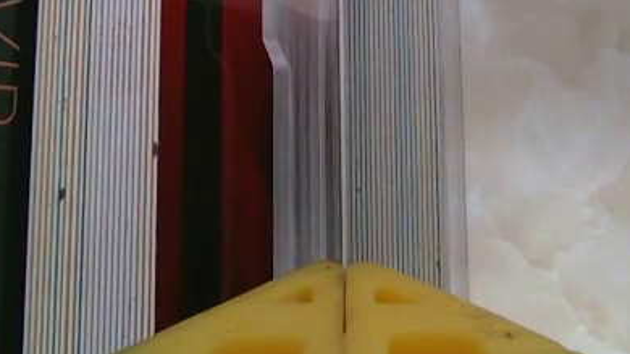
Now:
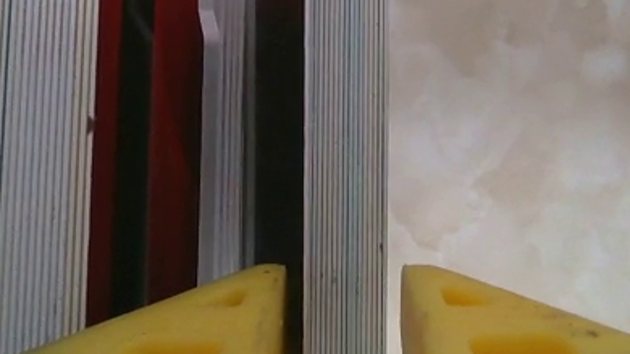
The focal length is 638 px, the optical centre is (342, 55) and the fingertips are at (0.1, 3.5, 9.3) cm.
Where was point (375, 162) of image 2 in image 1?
[429, 172]
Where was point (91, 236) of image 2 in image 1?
[157, 247]
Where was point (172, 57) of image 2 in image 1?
[241, 83]
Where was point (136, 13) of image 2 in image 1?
[210, 46]
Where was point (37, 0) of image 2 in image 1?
[110, 41]
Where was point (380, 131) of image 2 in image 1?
[435, 144]
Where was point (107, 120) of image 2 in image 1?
[172, 144]
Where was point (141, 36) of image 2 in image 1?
[218, 65]
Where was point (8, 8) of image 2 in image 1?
[88, 49]
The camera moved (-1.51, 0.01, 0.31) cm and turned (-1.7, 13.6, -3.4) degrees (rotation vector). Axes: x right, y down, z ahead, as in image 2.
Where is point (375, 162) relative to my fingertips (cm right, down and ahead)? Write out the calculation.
Match in image 1: (429, 172)
Lens distortion: small
Without the rotation = (429, 172) rotated by (1.7, -13.6, 3.4) degrees = (270, 153)
Shift in x = 270 - 375 = -105 px
Pixels from centre = 270 - 342 = -72 px
Depth = (focal length · move right - pixels from centre · move ahead) / shift = (638 · (-1.51) - (-72) · 0.31) / (-105) = (-963.38 - (-22.32)) / (-105) = -941.06 / (-105) = 9.0 cm
Right of the camera = (x - centre x) · depth / focal length = (375 - 342) · 9.0 / 638 = 0.5 cm
Down from the camera = (y - centre y) · depth / focal length = (162 - 55) · 9.0 / 638 = 1.5 cm
Offset = (right, down, depth) - fingertips = (0.5, 1.5, 9.0) - (0.1, 3.5, 9.3) = (0.4, -2.0, -0.3) cm
Between the fingers? no
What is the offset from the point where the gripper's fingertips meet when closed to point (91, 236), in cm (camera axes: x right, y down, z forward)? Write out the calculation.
Match in image 1: (157, 247)
Lens distortion: small
Without the rotation = (157, 247) rotated by (1.7, -13.6, 3.4) degrees = (-33, 229)
Shift in x = -33 - 91 = -124 px
Pixels from centre = -33 - 342 = -375 px
Depth = (focal length · move right - pixels from centre · move ahead) / shift = (638 · (-1.51) - (-375) · 0.31) / (-124) = (-963.38 - (-116.25)) / (-124) = -847.13 / (-124) = 6.8 cm
Right of the camera = (x - centre x) · depth / focal length = (91 - 342) · 6.8 / 638 = -2.7 cm
Down from the camera = (y - centre y) · depth / focal length = (236 - 55) · 6.8 / 638 = 1.9 cm
Offset = (right, down, depth) - fingertips = (-2.7, 1.9, 6.8) - (0.1, 3.5, 9.3) = (-2.8, -1.6, -2.5) cm
Between the fingers? no
